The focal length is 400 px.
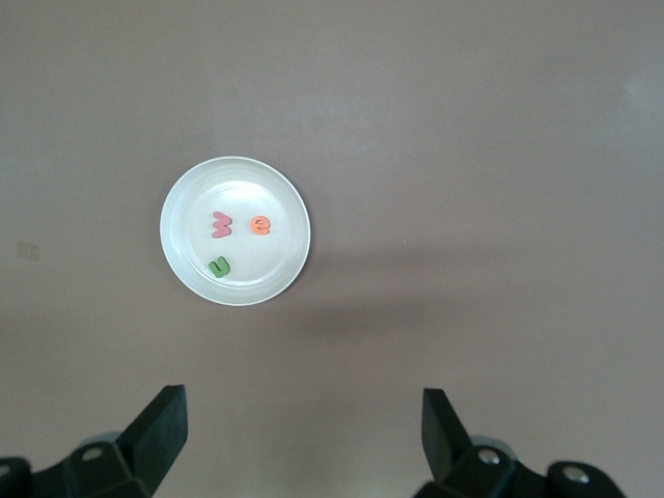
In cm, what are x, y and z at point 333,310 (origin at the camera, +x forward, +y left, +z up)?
(57.1, 0.2, -8.5)

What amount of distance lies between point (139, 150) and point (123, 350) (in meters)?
0.29

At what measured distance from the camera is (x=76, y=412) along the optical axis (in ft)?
1.97

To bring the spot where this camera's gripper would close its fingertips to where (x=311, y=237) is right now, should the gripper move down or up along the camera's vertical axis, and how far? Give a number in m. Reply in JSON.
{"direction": "up", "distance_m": 0.078}

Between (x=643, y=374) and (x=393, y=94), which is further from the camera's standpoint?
(x=643, y=374)

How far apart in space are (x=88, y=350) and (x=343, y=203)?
0.43m

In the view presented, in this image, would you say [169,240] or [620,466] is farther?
[620,466]

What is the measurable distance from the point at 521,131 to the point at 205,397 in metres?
0.58

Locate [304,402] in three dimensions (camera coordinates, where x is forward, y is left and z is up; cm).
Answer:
(59.4, 4.5, -22.5)

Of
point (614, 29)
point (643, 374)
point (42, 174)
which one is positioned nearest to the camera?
point (614, 29)

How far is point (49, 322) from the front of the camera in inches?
22.75

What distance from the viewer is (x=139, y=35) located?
0.51 m

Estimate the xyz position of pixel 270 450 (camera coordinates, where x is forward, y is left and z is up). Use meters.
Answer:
(0.608, 0.098, -0.305)

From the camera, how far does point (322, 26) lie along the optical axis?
1.673 ft

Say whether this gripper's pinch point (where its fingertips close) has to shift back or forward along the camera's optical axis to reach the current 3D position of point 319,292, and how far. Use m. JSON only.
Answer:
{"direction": "forward", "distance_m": 0.403}

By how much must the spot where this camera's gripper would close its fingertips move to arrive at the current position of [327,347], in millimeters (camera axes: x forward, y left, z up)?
(416, 0, -79)

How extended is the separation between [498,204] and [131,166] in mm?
501

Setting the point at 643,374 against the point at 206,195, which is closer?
the point at 206,195

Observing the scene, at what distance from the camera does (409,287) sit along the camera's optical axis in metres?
0.56

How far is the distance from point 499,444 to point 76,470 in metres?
0.64

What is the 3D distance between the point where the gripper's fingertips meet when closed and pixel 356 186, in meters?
0.41

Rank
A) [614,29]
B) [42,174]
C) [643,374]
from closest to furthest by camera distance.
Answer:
[614,29] < [42,174] < [643,374]

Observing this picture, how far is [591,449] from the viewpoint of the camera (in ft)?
1.97

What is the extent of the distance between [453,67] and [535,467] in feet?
1.95

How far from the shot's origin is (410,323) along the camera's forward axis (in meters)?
0.57

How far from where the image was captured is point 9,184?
21.49 inches

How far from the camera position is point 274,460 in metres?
0.61
